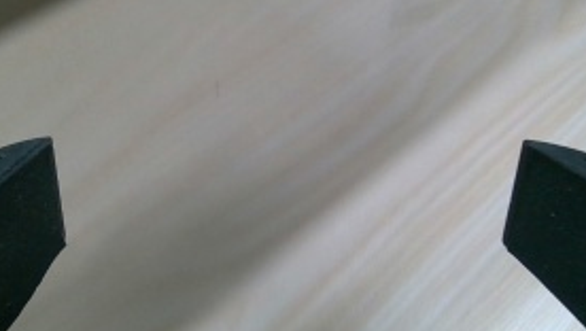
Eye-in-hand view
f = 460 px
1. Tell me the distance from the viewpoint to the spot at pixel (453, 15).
About 27.7 cm
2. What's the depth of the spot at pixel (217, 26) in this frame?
About 25.7 cm
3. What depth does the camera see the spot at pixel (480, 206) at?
About 21.8 cm
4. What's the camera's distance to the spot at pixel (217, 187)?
About 20.6 cm
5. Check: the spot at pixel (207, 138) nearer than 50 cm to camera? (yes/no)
Yes
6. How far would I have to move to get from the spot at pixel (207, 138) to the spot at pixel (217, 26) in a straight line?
About 7.7 cm
